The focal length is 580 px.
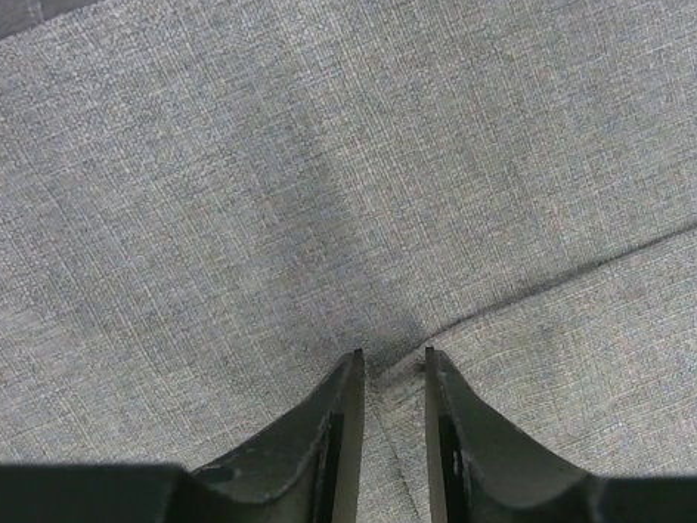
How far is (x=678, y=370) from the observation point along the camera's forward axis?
156 millimetres

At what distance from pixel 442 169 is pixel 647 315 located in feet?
0.231

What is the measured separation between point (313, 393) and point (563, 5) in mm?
110

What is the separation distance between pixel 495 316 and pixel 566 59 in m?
0.067

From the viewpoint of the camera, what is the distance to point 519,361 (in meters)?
0.153

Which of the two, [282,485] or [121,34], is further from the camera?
[121,34]

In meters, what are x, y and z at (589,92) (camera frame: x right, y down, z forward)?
(0.061, -0.043, 0.144)

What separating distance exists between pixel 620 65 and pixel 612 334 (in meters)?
0.070

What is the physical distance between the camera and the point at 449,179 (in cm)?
14.6

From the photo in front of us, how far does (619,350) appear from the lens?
154 mm

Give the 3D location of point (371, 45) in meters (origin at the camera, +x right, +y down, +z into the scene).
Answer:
(0.006, -0.051, 0.140)

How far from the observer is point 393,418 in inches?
6.09

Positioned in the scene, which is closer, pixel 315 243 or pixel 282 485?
pixel 282 485

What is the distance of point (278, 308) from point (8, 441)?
3.03 inches

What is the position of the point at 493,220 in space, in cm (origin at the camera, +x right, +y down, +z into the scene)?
(3.8, -1.0, 14.8)

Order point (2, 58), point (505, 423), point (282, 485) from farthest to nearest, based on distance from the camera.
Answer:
point (2, 58), point (505, 423), point (282, 485)

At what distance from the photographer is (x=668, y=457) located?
0.523ft

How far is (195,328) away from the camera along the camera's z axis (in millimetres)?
149

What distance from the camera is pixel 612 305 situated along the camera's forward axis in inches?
5.96

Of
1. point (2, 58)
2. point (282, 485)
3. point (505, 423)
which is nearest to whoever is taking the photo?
point (282, 485)

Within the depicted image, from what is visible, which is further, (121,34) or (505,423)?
(121,34)

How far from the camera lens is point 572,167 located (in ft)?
0.480

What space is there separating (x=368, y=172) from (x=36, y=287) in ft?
0.281
